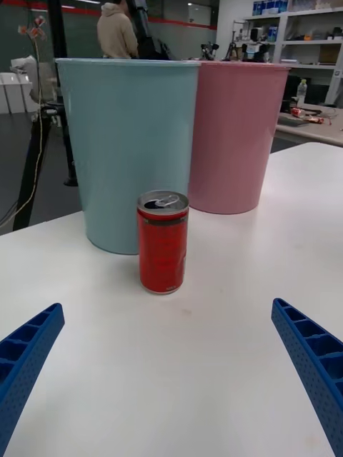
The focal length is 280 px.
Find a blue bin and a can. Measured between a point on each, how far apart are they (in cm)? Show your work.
Blue bin: at (127, 150), depth ≈ 29.5 cm
Can: at (163, 241), depth ≈ 27.3 cm
Gap in the image plane ≈ 10.3 cm
Depth gap = 29.5 - 27.3 = 2.2 cm
Straight-line distance = √(gap in the image plane² + depth gap²) = √(10.3² + 2.2²) = 10.5 cm
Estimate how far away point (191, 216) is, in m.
0.473
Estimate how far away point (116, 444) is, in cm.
18.6
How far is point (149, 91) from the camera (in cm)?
26.8
